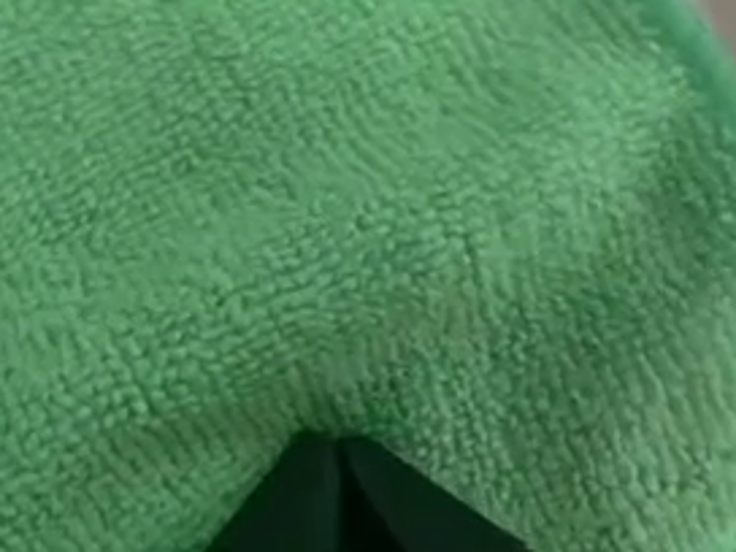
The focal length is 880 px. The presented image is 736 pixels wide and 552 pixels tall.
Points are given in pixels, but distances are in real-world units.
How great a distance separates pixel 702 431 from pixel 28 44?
0.085 meters

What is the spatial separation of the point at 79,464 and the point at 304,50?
0.170 feet

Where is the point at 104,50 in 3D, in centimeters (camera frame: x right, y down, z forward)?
(-2.9, -2.5, 9.7)

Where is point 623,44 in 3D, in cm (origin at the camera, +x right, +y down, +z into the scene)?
(2.8, -2.6, 10.4)

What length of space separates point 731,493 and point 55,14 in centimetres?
9.1

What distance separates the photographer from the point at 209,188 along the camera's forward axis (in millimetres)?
97

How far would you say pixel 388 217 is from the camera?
0.323ft

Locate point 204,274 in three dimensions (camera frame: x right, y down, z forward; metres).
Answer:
(-0.018, 0.000, 0.095)

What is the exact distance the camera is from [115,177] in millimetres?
96

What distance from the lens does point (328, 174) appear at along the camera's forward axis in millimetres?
99

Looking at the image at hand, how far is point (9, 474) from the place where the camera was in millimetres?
90

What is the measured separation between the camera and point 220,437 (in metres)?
0.095

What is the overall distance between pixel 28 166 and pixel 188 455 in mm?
36

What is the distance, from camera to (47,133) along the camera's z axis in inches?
3.74

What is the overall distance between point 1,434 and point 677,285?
7.6 cm

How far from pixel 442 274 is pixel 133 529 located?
4.4 cm

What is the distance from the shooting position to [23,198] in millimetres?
94

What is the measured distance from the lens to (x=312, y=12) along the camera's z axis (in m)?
0.101
